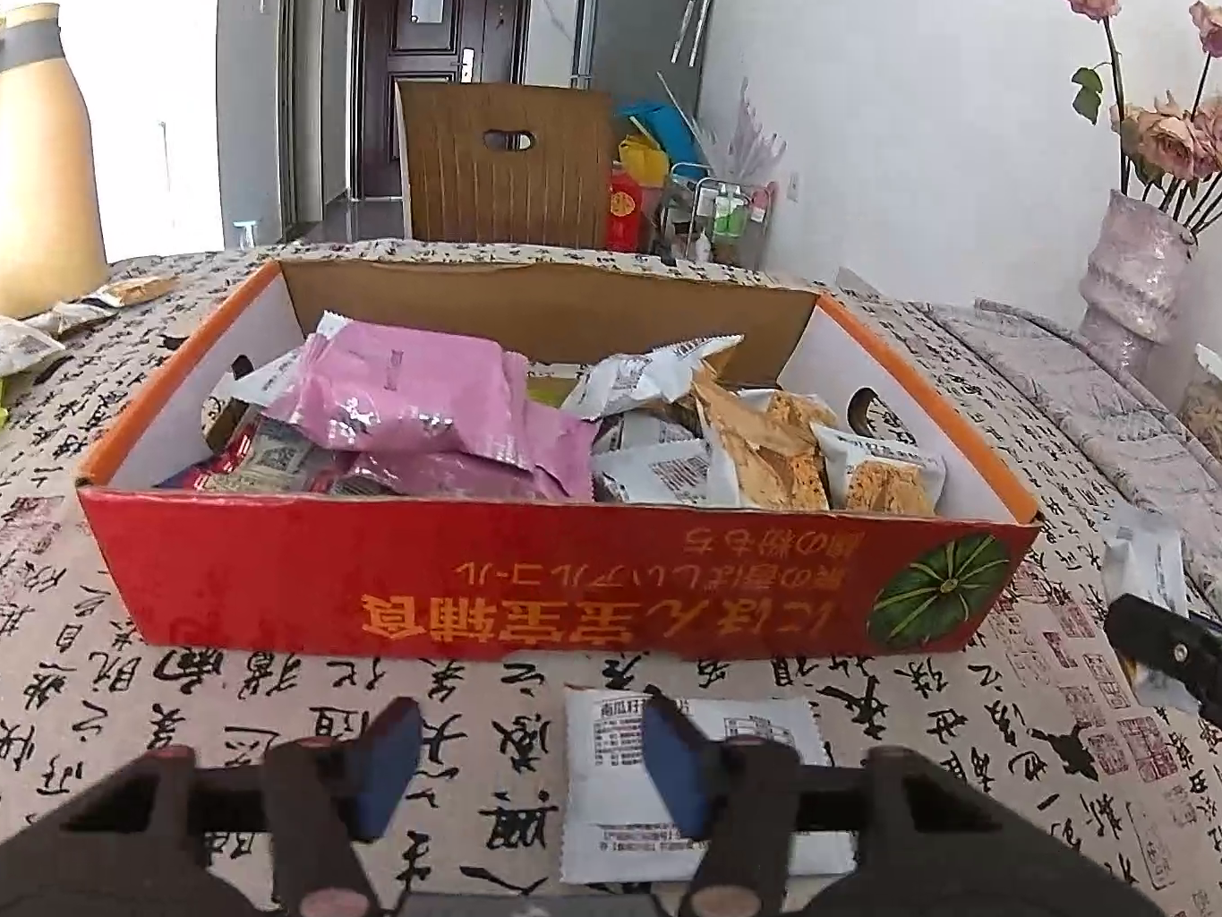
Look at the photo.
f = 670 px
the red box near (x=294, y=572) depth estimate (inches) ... 7
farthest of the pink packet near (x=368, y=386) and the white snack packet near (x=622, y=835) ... pink packet
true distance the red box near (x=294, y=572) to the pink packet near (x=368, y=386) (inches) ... 3
